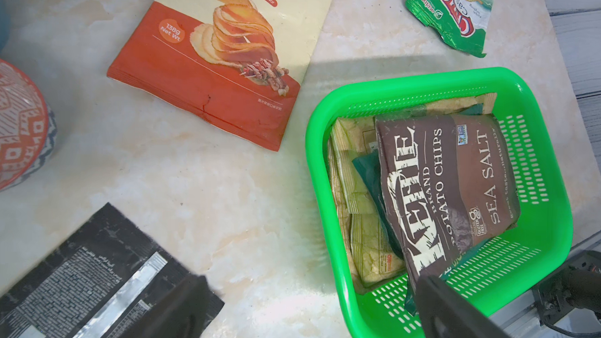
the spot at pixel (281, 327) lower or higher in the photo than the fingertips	lower
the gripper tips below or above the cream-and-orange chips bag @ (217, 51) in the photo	below
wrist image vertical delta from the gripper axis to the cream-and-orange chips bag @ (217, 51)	up 0.066 metres
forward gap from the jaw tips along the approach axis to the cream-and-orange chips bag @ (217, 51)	0.233 metres
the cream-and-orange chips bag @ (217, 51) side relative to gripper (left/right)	left
